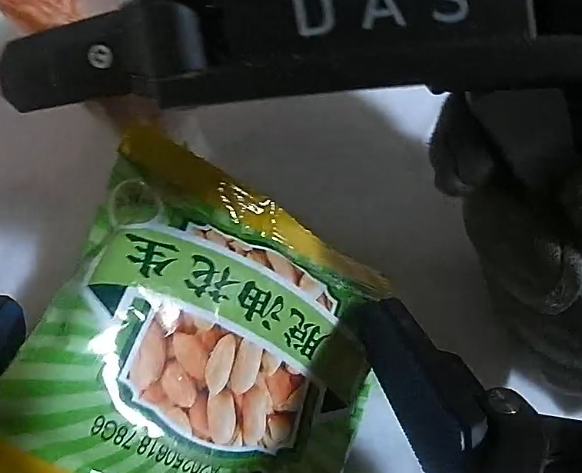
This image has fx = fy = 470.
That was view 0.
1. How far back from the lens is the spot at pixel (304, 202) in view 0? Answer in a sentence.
The distance between the camera and the spot at pixel (304, 202) in view 0 comes out to 0.162 m.
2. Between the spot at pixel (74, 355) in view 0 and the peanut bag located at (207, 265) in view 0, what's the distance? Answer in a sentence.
The Euclidean distance from the spot at pixel (74, 355) in view 0 to the peanut bag located at (207, 265) in view 0 measures 0.036 m.
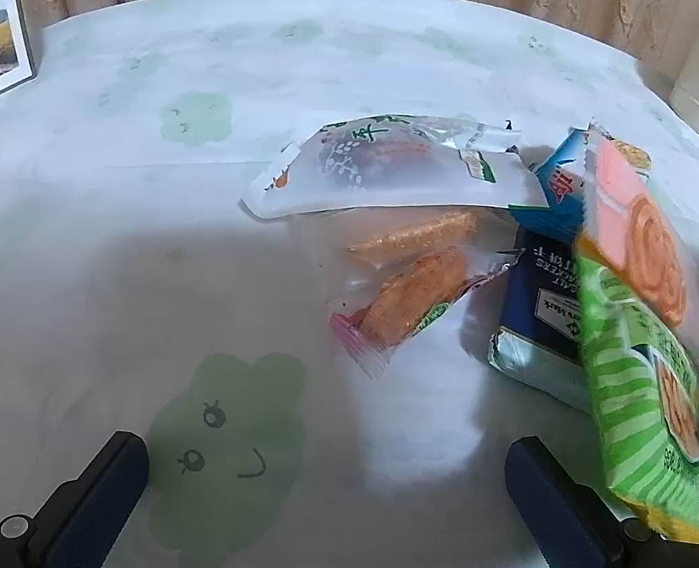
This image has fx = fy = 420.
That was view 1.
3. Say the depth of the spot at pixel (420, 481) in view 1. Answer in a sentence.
The spot at pixel (420, 481) in view 1 appears at a camera distance of 0.104 m.
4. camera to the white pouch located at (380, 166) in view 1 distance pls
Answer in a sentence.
The camera sees the white pouch located at (380, 166) in view 1 at a depth of 0.149 m.
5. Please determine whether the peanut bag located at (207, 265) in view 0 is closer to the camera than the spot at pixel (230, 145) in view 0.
yes
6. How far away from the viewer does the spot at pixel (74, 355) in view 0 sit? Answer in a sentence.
Judging by eye, the spot at pixel (74, 355) in view 0 is 0.085 m from the camera.
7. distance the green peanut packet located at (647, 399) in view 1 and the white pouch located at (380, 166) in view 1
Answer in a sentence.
The straight-line distance between the green peanut packet located at (647, 399) in view 1 and the white pouch located at (380, 166) in view 1 is 0.115 m.
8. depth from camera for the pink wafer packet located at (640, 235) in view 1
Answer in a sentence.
The camera is separated from the pink wafer packet located at (640, 235) in view 1 by 0.106 m.
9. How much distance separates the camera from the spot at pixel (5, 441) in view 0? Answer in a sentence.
The depth at the spot at pixel (5, 441) in view 0 is 0.070 m.
